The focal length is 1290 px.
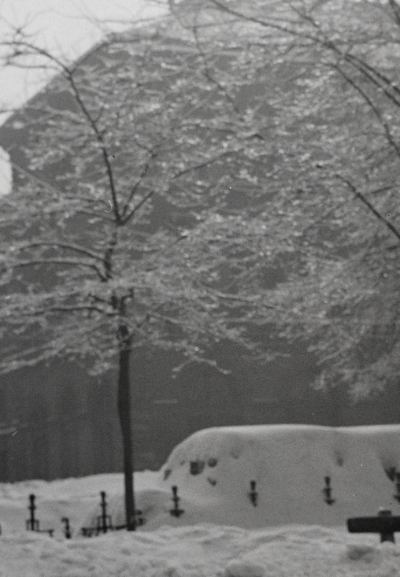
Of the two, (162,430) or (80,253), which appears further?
(162,430)

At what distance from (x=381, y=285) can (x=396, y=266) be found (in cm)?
71

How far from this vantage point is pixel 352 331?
78.1ft

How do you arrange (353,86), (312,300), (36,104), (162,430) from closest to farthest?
1. (353,86)
2. (312,300)
3. (36,104)
4. (162,430)

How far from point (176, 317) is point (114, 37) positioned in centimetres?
491

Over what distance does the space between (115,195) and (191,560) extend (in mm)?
10806

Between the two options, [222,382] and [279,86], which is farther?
[222,382]

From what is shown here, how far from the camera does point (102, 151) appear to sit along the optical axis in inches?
854

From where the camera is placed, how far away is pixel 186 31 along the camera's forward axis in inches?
838

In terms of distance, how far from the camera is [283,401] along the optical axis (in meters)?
40.4

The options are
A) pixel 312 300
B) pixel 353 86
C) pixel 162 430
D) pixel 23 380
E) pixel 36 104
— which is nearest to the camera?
pixel 353 86

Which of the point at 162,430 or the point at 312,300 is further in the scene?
the point at 162,430

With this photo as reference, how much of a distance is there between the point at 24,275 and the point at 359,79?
2301cm

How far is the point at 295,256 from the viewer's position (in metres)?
26.3

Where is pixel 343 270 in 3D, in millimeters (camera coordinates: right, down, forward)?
(2270, -287, 20406)

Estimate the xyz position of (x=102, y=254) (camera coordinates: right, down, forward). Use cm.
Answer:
(-160, -55, 2152)

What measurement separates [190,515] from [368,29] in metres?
7.51

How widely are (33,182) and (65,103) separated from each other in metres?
13.0

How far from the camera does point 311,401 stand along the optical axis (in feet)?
132

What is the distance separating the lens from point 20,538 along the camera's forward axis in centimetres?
1206

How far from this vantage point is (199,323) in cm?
2179

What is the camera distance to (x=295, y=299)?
2349 cm

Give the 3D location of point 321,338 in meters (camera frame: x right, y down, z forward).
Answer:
(2.66, 1.08, 28.22)
